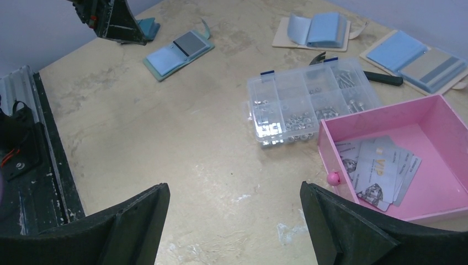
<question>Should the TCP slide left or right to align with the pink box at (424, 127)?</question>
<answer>Right.</answer>
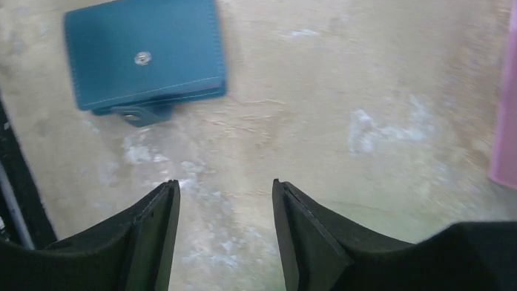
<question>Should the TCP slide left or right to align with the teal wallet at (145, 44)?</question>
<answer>Left.</answer>
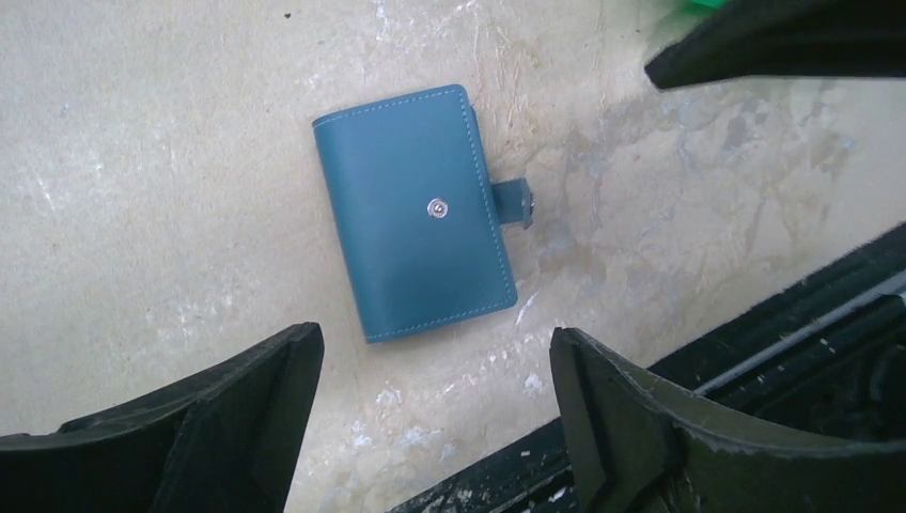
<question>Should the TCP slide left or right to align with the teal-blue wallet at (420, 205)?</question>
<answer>Left.</answer>
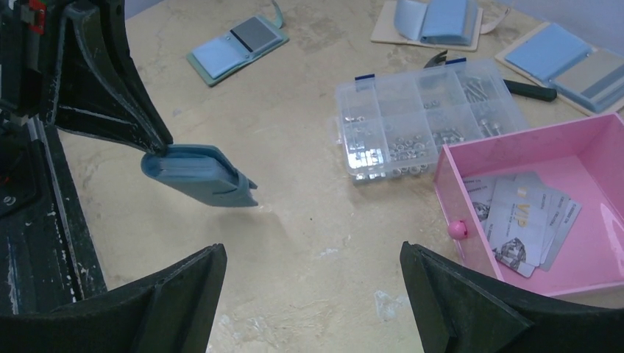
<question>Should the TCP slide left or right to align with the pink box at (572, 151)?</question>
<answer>Right.</answer>
